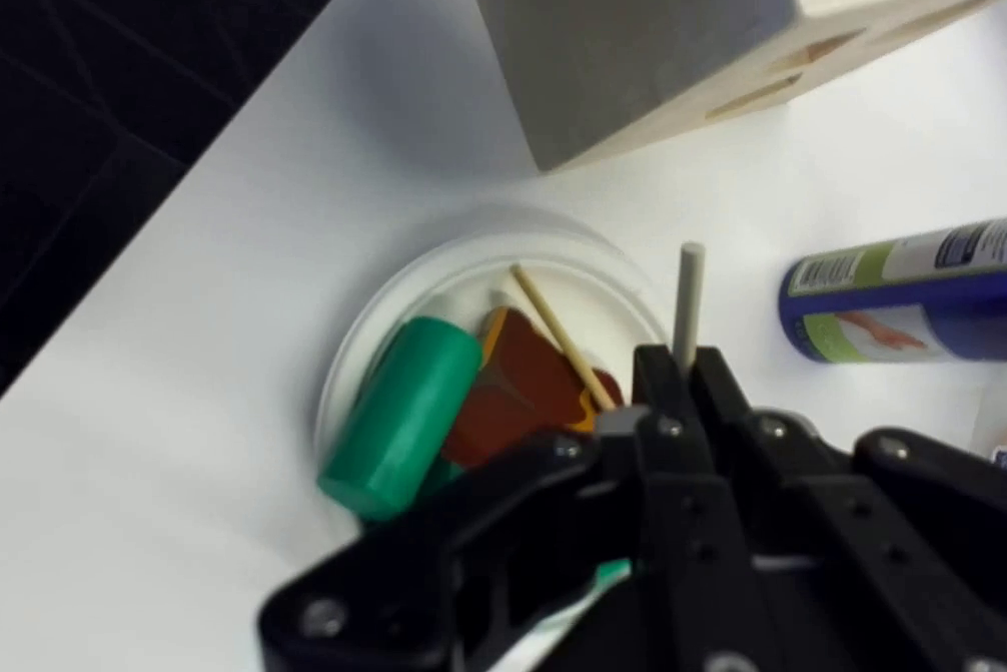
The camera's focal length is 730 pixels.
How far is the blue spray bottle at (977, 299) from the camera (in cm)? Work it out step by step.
True size: about 4.9 cm
Endpoints: (977, 223), (978, 361)
Apparent size = sqrt((978 - 977)^2 + (361 - 223)^2) = 138 px
Distance from the camera = focal length * true size / apparent size = 730 * 4.9 / 138 = 25.9 cm
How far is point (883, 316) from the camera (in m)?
0.29
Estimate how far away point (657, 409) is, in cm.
13.9
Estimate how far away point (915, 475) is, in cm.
11.3
